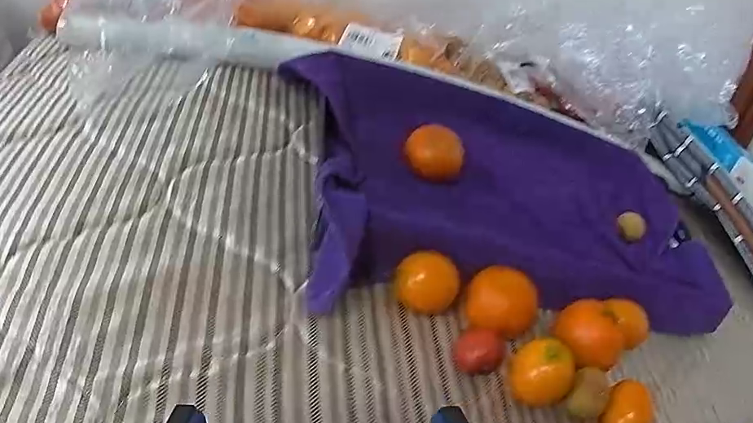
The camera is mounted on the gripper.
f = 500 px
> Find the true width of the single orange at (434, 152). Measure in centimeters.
4.2 centimeters or so.
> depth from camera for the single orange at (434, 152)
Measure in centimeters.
Maybe 31.5 centimeters.
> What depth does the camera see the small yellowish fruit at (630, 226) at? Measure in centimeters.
34.6 centimeters.
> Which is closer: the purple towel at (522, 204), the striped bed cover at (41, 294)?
Going with the striped bed cover.
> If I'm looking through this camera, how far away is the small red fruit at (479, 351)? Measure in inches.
The small red fruit at (479, 351) sits about 8.9 inches away.
